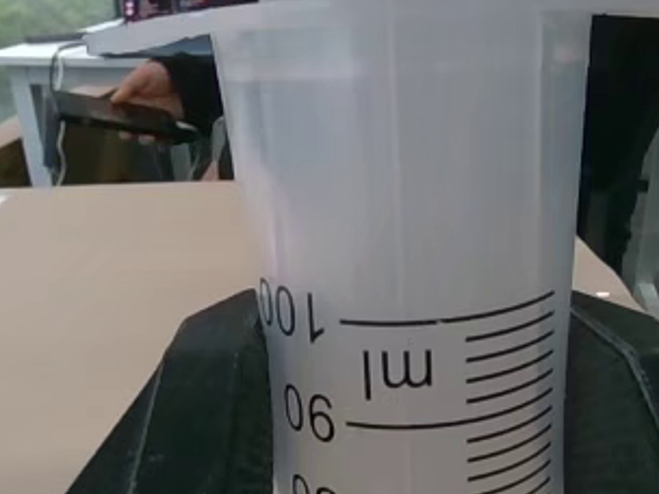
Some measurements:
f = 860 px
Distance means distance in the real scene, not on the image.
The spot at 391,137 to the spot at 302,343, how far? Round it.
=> 2cm
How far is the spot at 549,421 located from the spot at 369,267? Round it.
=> 3cm
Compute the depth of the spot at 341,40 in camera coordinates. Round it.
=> 7cm
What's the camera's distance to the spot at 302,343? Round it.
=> 8cm
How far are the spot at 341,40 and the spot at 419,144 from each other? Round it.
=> 1cm
